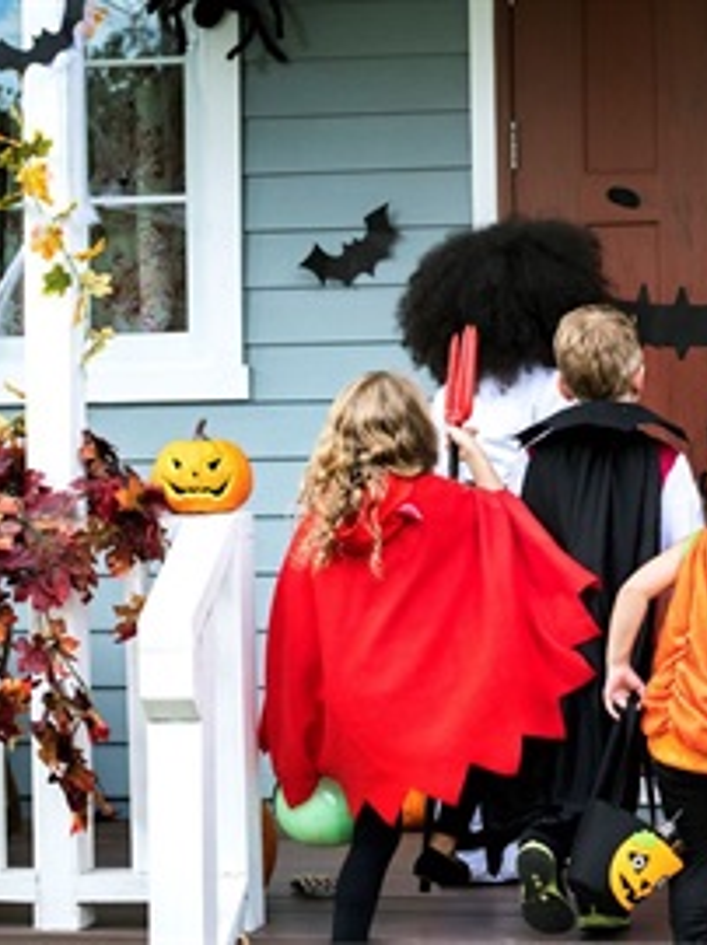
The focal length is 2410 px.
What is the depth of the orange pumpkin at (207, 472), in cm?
573.4
